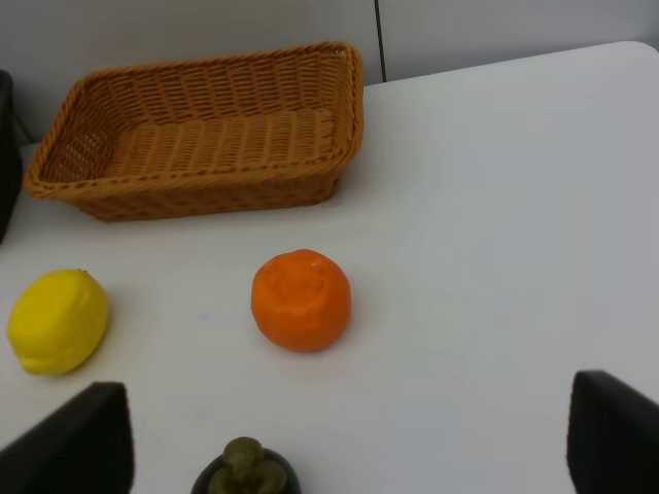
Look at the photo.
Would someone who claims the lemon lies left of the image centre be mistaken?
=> no
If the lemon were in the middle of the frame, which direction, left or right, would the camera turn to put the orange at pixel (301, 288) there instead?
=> right
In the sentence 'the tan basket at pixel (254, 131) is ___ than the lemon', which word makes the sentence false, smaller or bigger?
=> smaller
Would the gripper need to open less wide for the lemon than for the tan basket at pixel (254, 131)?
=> yes
